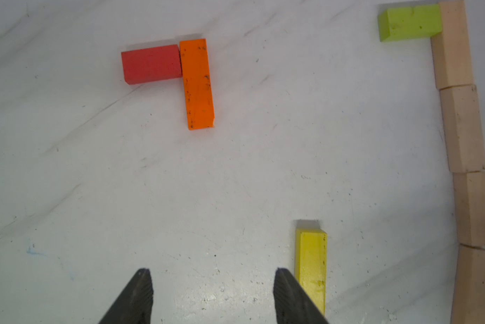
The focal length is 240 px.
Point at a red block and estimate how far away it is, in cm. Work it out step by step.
Position in the image: (154, 63)
Edge pixels: (123, 68), (180, 60)
Span in pixels = sqrt((180 - 123)^2 + (68 - 60)^2) = 58 px
True span ≈ 5.9 cm
Depth = focal length * true span / span in pixels = 240 * 5.9 / 58 = 24.4 cm
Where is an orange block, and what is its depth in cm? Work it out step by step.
Position in the image: (194, 48)
Edge pixels: (184, 85), (210, 82)
Span in pixels = sqrt((210 - 184)^2 + (85 - 82)^2) = 26 px
True span ≈ 2.7 cm
Depth = focal length * true span / span in pixels = 240 * 2.7 / 26 = 24.9 cm
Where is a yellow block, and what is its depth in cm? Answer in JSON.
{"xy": [311, 238], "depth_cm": 25.0}
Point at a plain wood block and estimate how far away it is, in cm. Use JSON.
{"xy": [464, 136], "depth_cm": 25.8}
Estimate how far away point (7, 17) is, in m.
0.26
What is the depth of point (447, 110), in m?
0.27
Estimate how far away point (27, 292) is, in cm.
25.3
